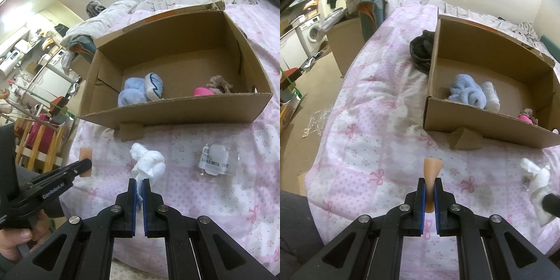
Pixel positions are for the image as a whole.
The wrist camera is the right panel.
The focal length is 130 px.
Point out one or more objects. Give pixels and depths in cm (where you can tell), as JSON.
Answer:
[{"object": "washing machine", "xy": [315, 32]}, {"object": "pink bedspread", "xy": [362, 121], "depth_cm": 19.9}]

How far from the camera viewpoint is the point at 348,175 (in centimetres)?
16.0

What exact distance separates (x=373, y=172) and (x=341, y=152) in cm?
6.5

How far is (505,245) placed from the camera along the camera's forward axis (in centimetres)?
3.7

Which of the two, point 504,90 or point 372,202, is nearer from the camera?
point 372,202

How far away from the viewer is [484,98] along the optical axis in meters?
0.176

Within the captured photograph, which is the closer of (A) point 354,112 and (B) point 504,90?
(A) point 354,112

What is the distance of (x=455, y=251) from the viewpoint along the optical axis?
0.368 ft

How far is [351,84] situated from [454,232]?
1.097ft

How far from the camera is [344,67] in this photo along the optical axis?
0.733 metres

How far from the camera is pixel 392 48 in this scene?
0.940 feet

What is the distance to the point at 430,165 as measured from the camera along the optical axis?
4.54 inches

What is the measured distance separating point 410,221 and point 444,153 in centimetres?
12.2

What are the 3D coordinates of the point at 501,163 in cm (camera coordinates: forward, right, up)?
(17.7, 12.7, -3.5)

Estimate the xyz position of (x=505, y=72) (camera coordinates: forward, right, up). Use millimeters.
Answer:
(239, 199, 166)

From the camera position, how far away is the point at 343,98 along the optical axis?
10.18 inches

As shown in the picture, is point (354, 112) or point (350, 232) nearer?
point (350, 232)

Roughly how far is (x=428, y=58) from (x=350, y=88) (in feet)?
0.637
